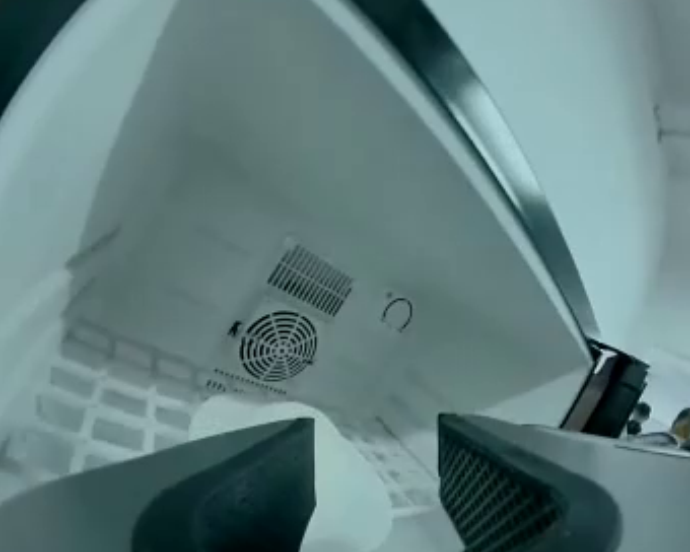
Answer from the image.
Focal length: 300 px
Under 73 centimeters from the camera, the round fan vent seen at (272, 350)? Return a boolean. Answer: true
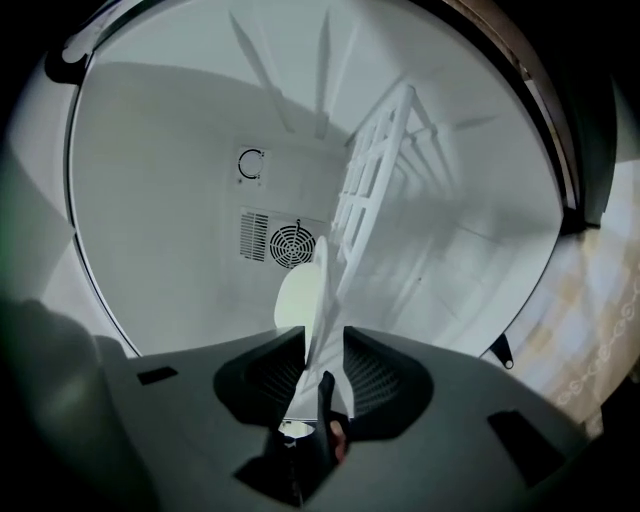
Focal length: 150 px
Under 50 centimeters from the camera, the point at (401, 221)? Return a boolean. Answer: true
